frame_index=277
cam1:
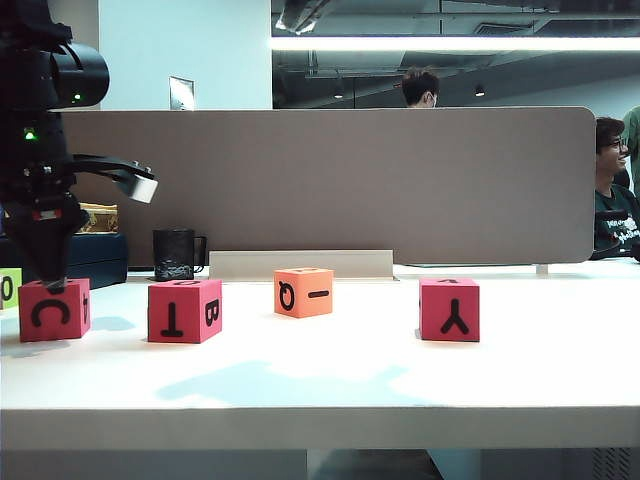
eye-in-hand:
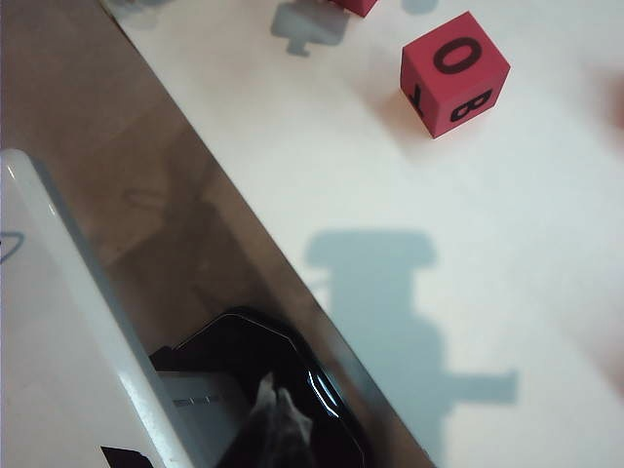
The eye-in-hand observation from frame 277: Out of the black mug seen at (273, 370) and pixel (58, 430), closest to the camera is pixel (58, 430).
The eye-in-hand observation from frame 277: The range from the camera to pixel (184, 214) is 1.161 m.
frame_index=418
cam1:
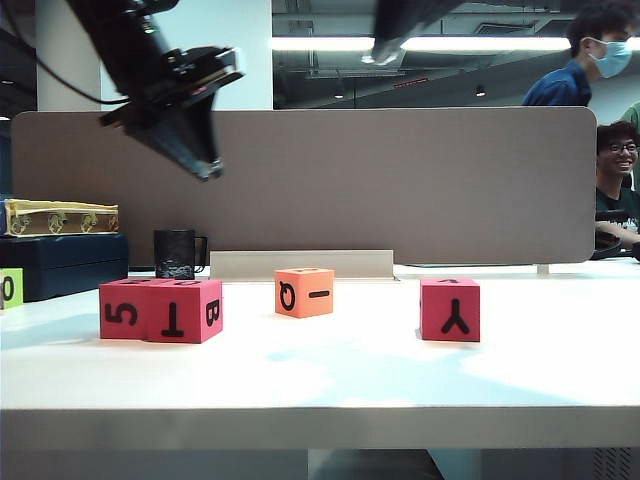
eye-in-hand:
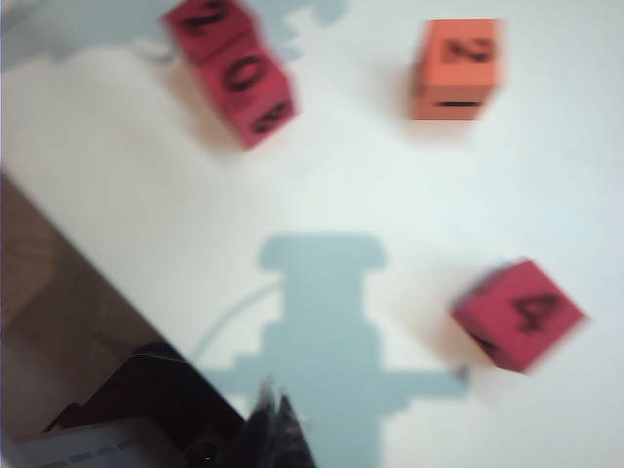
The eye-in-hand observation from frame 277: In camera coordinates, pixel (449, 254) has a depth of 0.311 m.
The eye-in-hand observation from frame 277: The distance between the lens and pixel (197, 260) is 1.130 m.
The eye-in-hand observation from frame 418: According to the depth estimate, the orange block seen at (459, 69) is 0.301 m from the camera.
